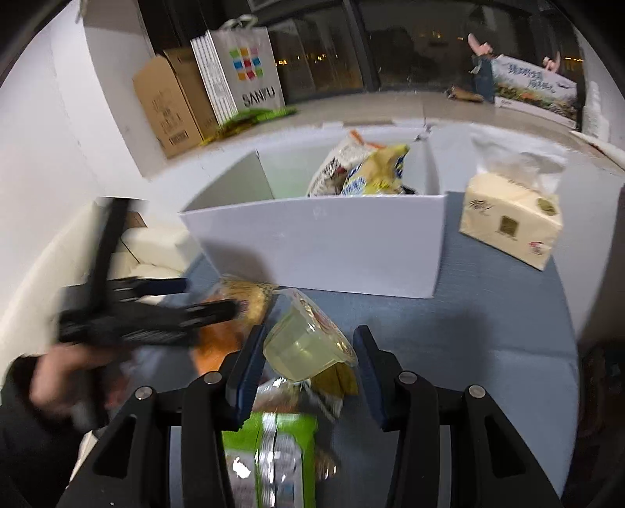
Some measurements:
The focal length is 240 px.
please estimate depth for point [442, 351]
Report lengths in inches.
7.2 inches

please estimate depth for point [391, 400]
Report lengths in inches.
2.6 inches

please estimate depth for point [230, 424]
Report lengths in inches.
2.4 inches

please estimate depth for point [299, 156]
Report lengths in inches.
14.2 inches

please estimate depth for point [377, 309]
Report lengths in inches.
9.2 inches

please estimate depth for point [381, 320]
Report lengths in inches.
8.8 inches

